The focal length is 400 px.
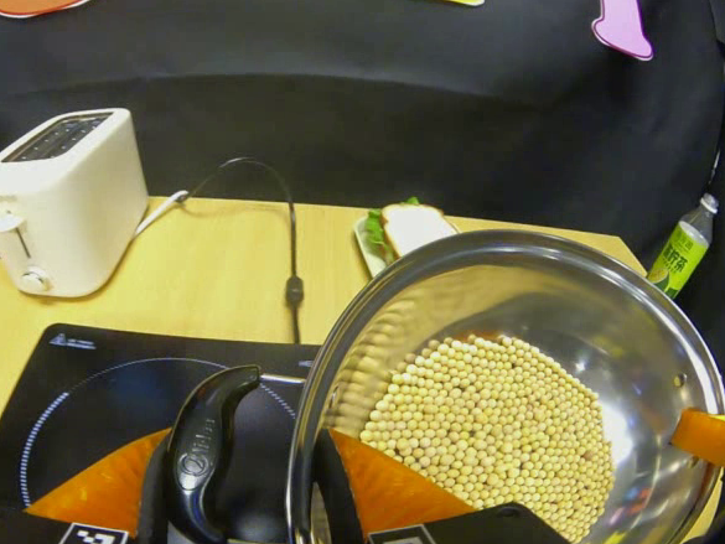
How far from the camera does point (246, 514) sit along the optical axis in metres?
0.156

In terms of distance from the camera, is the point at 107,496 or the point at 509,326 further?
the point at 509,326

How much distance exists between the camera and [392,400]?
19.2 centimetres

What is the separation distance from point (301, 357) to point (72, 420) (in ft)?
0.552

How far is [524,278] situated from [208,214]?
0.406 m

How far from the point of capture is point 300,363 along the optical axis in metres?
0.268

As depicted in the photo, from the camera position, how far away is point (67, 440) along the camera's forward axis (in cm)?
17.6

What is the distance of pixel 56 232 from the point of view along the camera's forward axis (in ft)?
0.877

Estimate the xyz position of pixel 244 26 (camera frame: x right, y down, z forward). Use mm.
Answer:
(-134, -377, 421)

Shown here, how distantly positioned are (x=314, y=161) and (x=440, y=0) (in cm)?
35.3

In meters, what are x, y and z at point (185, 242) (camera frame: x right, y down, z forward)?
(-0.207, -0.040, 0.431)

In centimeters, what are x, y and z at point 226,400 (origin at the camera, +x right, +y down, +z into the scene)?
(-4.6, 5.3, 12.8)

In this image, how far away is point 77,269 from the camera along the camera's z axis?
0.305 meters

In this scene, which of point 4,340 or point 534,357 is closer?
point 534,357

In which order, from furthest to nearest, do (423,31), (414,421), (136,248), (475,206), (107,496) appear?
(475,206), (423,31), (136,248), (414,421), (107,496)

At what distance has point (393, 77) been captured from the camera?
0.510 metres

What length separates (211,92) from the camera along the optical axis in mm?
472

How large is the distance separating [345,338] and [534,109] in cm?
61.7

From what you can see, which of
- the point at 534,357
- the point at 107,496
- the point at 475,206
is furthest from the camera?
the point at 475,206

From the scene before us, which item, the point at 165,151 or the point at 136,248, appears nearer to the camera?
the point at 136,248

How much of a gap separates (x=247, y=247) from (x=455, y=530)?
417mm

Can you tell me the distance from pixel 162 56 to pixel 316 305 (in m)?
0.435

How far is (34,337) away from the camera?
27.2 centimetres
